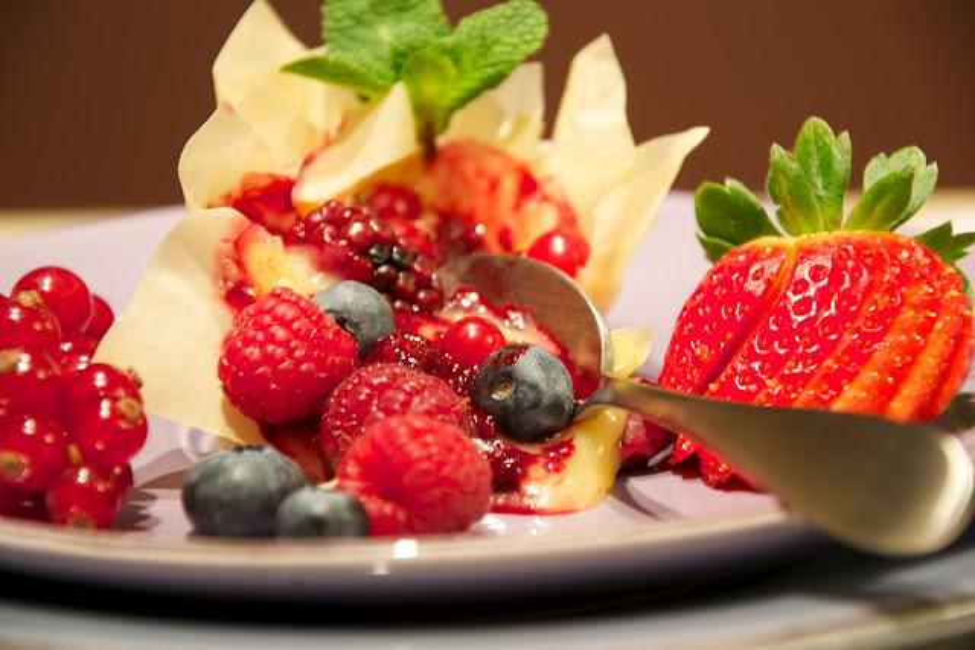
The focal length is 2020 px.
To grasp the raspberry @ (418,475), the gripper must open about 2 cm.
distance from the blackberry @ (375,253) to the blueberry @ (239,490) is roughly 7 cm
